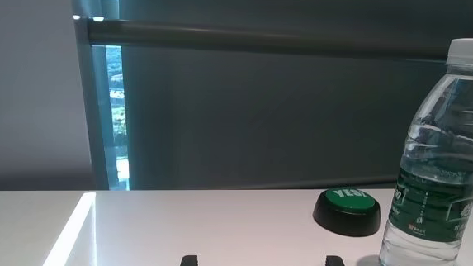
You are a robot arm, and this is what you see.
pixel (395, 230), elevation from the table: 6.5 centimetres
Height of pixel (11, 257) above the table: 0.0 centimetres
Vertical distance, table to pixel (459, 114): 17.4 centimetres
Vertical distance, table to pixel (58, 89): 14.3 centimetres
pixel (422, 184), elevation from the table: 11.5 centimetres
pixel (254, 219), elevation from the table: 0.0 centimetres
